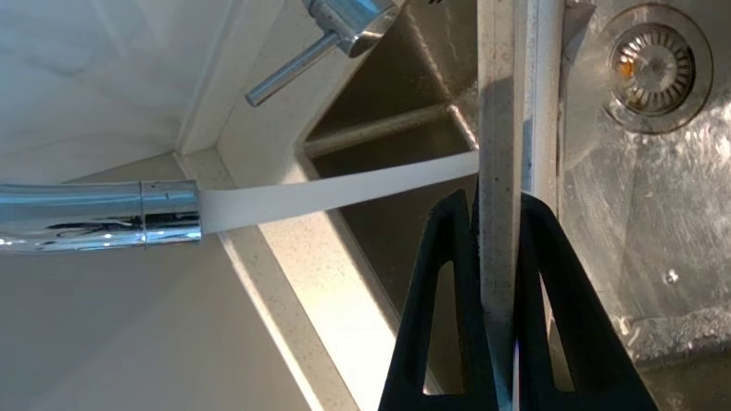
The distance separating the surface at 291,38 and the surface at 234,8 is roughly 67 millimeters.
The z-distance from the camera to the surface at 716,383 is 511 millimeters.
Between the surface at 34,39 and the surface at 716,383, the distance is 628 millimeters.
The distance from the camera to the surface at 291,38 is 573 millimeters.
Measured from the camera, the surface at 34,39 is 453 millimeters away.
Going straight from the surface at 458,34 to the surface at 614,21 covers 151 millimeters.
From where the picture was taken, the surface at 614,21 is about 538 millimeters away.
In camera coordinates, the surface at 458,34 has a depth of 529 millimeters.
